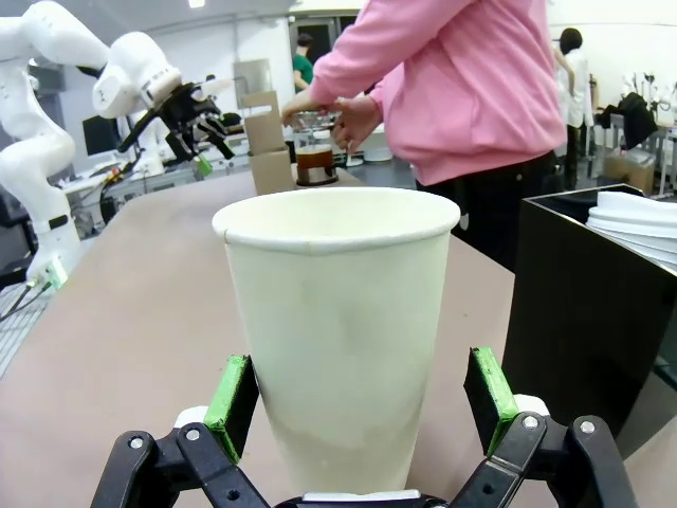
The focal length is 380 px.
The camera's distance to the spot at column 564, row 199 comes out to 0.21 m.
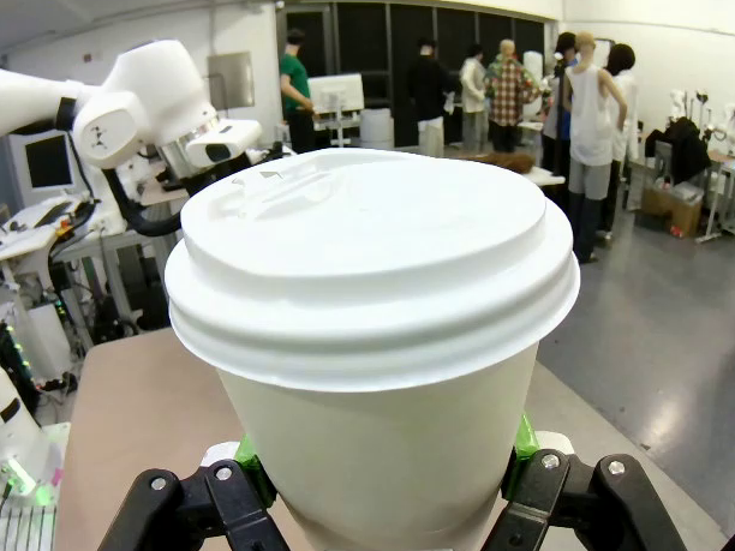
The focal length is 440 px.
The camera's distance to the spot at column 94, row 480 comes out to 0.51 m.
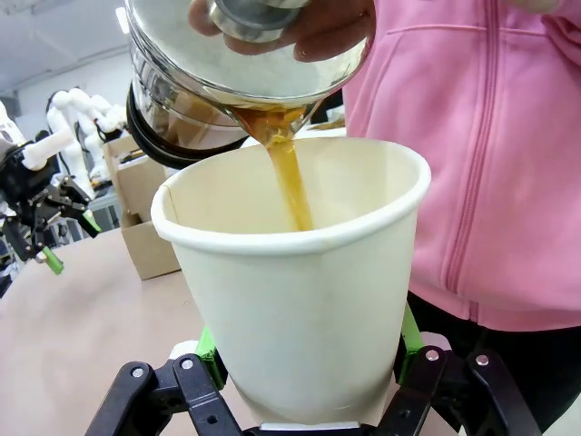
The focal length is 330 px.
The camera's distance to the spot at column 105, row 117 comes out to 1.90 m.
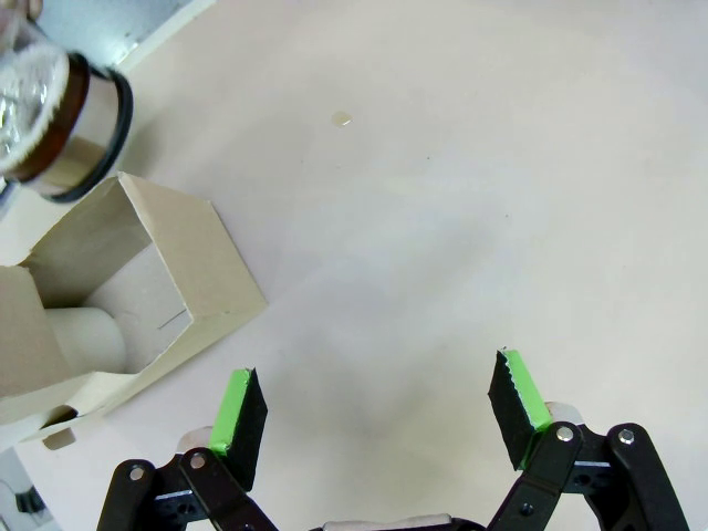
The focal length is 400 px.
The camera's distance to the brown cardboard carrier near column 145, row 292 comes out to 0.27 m.
